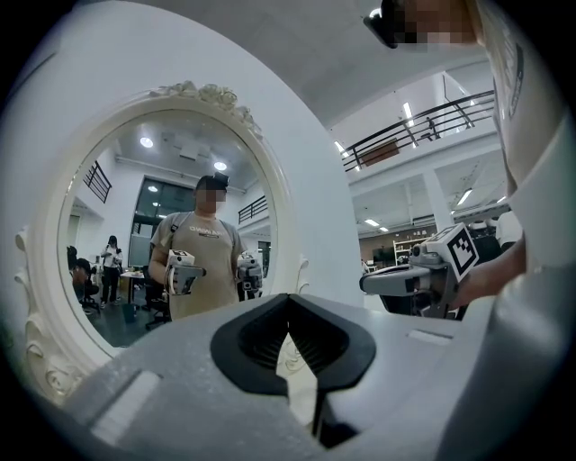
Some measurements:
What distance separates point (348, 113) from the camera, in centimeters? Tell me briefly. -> The distance from the camera to point (348, 113) is 294.2 cm.
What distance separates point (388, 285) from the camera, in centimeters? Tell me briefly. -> The distance from the camera to point (388, 285) is 16.3 cm.
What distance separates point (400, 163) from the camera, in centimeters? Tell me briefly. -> The distance from the camera to point (400, 163) is 190.8 cm.
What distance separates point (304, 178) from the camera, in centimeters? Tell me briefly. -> The distance from the camera to point (304, 178) is 49.5 cm.
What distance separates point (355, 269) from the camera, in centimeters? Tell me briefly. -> The distance from the camera to point (355, 269) is 71.2 cm.
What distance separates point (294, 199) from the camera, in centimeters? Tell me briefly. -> The distance from the camera to point (294, 199) is 42.2 cm.
